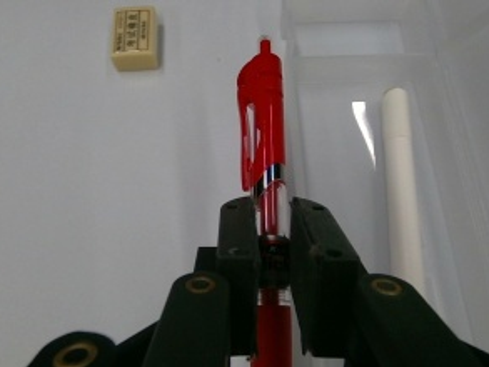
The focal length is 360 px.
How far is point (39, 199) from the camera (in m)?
0.173
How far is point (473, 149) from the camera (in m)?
0.178
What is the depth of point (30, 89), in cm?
19.4
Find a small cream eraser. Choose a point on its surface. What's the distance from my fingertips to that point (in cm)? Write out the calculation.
Where the fingertips would meet: at (263, 221), depth ≈ 11.2 cm
Small cream eraser: at (136, 40), depth ≈ 18.7 cm
Ahead = object depth - fingertip depth = 18.7 - 11.2 = 7.5 cm
Right of the fingertips ≈ -6.0 cm
Down from the fingertips ≈ -8.9 cm
Total distance = √(ahead² + right² + down²) = √(7.5² + (-6.0)² + (-8.9)²) = 13.1 cm
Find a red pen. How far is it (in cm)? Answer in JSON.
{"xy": [261, 107], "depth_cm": 10.1}
